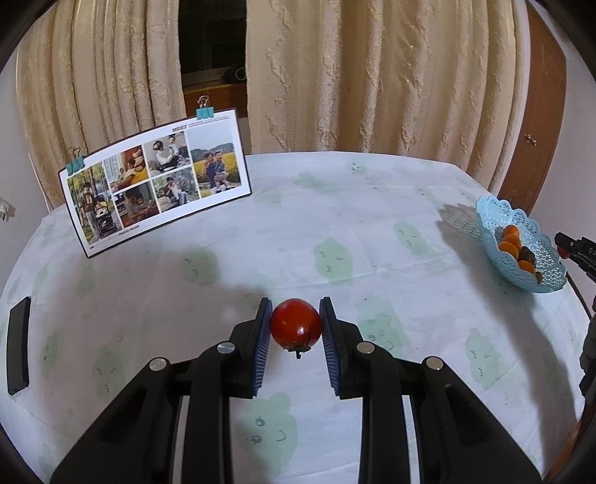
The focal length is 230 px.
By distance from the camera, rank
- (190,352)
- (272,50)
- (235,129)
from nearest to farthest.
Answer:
(190,352), (235,129), (272,50)

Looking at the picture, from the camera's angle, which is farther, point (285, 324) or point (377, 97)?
point (377, 97)

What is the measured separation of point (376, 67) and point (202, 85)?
50.8cm

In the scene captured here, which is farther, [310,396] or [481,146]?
[481,146]

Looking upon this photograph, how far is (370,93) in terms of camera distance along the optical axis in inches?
19.67

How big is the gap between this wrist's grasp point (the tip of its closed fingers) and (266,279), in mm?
110

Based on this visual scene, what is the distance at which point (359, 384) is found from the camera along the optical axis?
0.063 metres

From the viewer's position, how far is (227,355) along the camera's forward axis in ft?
0.233

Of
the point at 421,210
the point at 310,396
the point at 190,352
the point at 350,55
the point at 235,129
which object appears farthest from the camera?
the point at 350,55

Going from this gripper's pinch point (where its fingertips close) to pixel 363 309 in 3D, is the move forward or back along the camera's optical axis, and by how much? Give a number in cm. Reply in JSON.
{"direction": "forward", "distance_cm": 8.0}

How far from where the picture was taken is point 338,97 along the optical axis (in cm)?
60.0

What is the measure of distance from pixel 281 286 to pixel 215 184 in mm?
195

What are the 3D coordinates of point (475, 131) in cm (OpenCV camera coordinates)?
(72.6, -45.8, 62.1)

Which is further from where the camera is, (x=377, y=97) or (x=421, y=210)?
(x=377, y=97)

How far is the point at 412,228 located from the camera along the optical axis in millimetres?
305

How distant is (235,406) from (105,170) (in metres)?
0.328

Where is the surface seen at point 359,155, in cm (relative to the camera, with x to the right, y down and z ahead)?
(13.7, -19.2, 45.0)

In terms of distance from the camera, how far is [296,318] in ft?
0.337

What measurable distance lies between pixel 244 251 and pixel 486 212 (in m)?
0.403

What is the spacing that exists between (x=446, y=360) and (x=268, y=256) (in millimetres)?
222

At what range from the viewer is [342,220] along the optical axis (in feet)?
1.020

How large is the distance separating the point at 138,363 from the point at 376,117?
848 mm

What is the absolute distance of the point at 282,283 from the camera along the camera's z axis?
0.766ft

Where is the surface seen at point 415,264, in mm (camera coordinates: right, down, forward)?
(146, 23, 253)

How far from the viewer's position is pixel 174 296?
0.702 ft

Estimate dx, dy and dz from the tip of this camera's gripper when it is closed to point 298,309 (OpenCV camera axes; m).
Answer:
(0.002, -0.004, -0.024)

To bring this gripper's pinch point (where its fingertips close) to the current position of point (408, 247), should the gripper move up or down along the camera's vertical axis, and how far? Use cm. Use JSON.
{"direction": "up", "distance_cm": 3.3}
